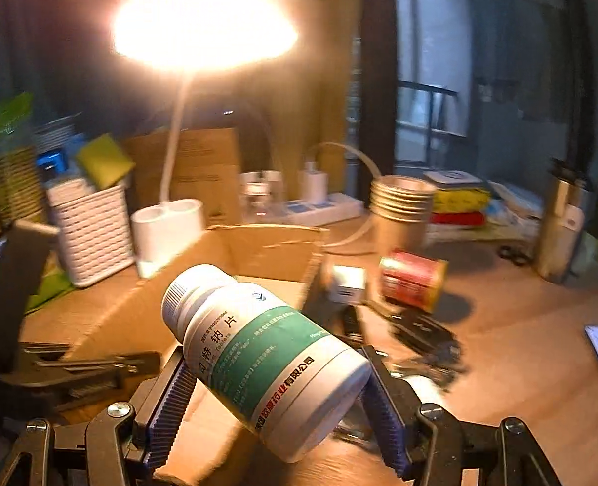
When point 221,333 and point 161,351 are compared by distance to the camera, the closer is point 221,333.
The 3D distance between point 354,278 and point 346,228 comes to 18 centimeters.
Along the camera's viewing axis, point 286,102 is 47 centimeters out.
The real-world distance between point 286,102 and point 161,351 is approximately 41 centimeters.
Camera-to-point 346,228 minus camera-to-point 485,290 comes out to 16 centimeters.
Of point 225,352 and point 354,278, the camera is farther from point 354,278.
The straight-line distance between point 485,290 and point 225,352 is 37 centimeters.
